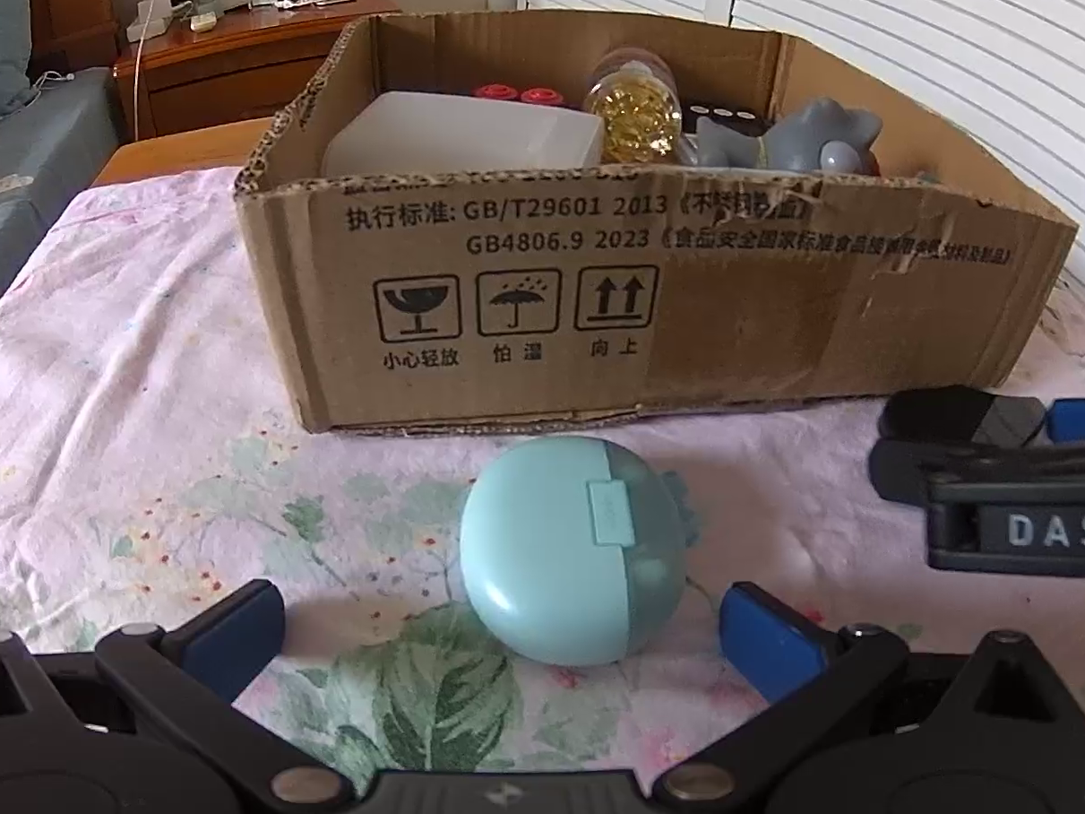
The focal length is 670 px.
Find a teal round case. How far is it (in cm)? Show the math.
Location: (574, 549)
Edges: (459, 542), (684, 559)
Size in pixels = sqrt((684 - 459)^2 + (559 - 542)^2) = 226 px
Real size: about 4.9 cm
Distance from the camera = focal length * real size / size in pixels = 670 * 4.9 / 226 = 14.5 cm
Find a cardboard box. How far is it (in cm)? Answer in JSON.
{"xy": [646, 311], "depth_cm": 16.2}
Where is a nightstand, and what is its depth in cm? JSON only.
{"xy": [243, 34], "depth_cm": 83.3}
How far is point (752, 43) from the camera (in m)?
0.323
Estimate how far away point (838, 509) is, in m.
0.169
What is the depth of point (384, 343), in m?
0.162
